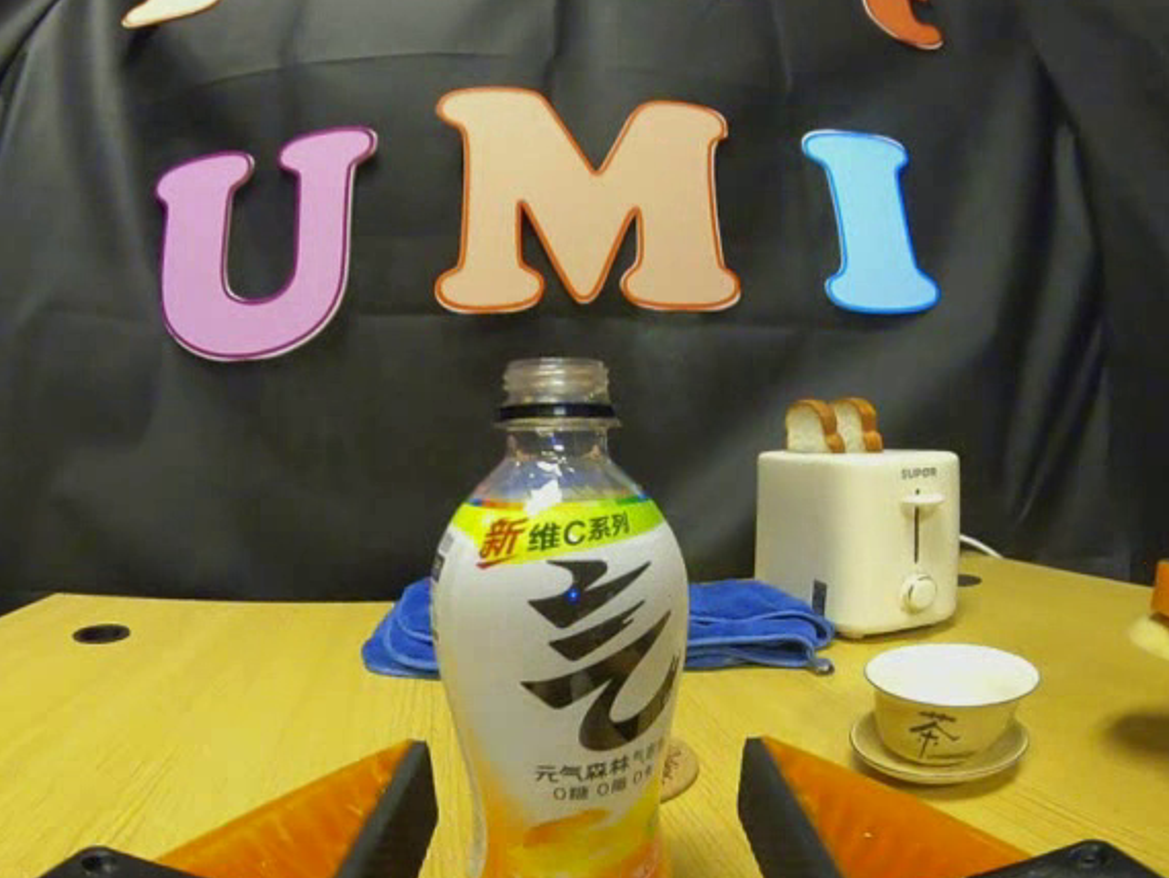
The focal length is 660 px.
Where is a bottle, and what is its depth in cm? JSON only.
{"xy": [556, 565], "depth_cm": 13.2}
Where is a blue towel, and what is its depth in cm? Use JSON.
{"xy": [757, 626], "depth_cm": 50.7}
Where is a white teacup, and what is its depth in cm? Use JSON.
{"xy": [948, 688], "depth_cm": 29.6}
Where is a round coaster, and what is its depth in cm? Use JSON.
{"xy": [876, 753], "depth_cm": 29.2}
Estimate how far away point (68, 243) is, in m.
0.643
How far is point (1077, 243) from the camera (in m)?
0.845
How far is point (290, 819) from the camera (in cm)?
10.1
